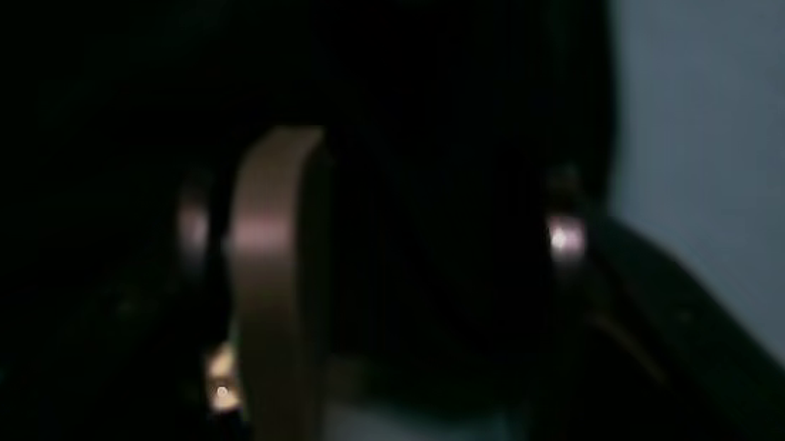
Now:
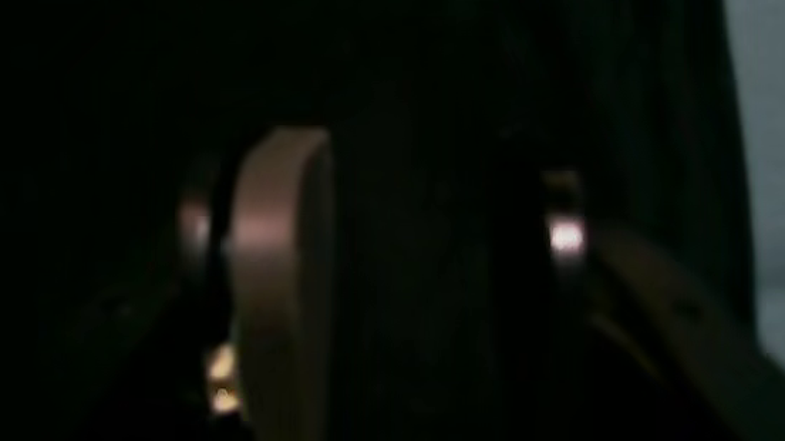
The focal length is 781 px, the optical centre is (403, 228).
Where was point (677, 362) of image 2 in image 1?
on the gripper
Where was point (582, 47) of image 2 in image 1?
out of view
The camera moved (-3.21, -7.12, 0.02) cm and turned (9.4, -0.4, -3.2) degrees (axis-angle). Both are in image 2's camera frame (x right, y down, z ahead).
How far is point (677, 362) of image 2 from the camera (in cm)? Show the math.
In image 1: it moves with the camera, so can't triangulate
Depth by eye ≈ 7.4 cm
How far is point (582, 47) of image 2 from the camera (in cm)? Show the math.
In image 1: out of view, so can't triangulate
Depth by eye ≈ 18.1 cm
